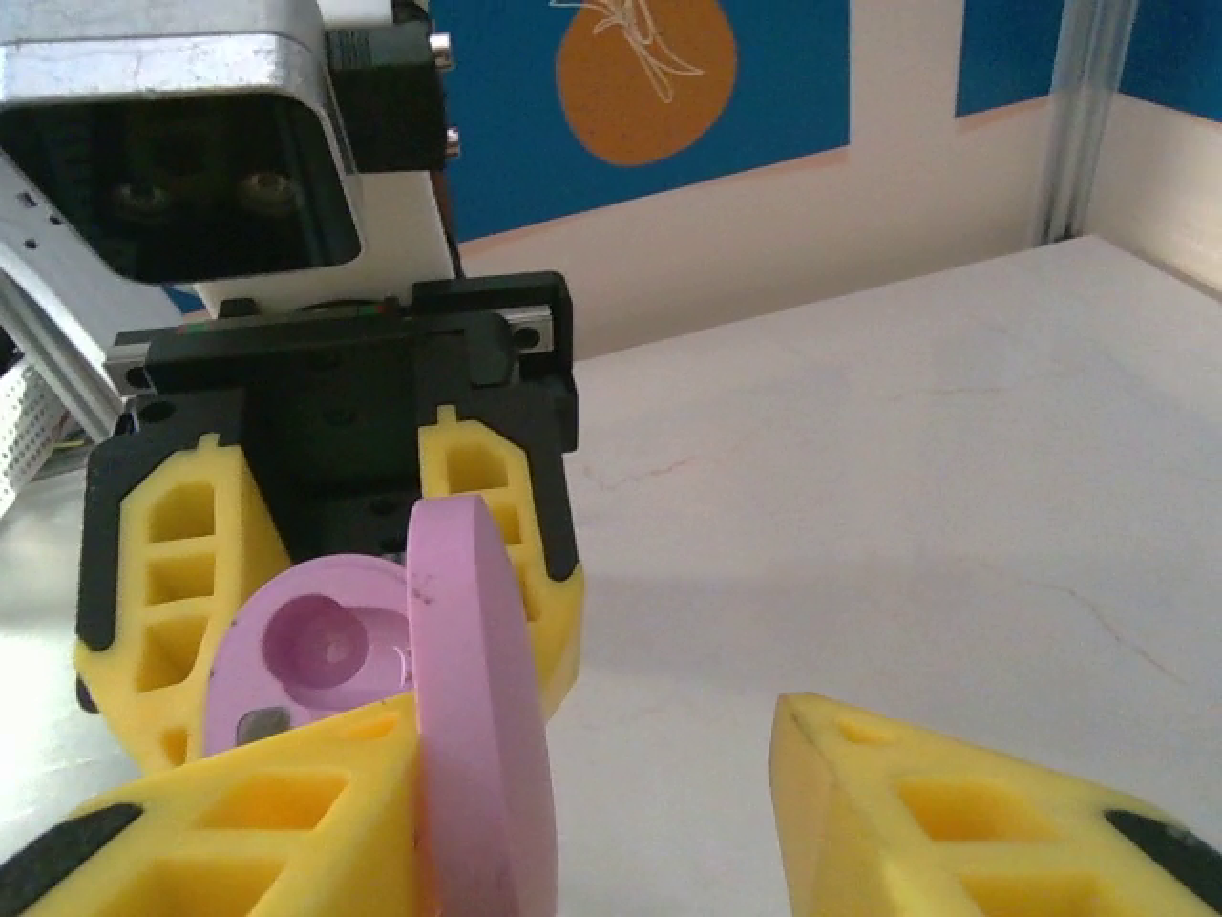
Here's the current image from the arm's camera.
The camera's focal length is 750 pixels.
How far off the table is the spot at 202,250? 35.4 cm.
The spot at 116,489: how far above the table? 31.9 cm.
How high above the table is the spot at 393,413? 30.5 cm.
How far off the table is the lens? 38.7 cm.
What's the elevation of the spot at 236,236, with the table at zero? 35.5 cm.
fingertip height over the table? 30.3 cm.
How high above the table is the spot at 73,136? 37.3 cm.
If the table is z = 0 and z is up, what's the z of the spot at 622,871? 0.0 cm.
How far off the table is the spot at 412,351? 31.8 cm.
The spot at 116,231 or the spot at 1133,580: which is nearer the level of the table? The spot at 1133,580.
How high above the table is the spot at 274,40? 37.7 cm.
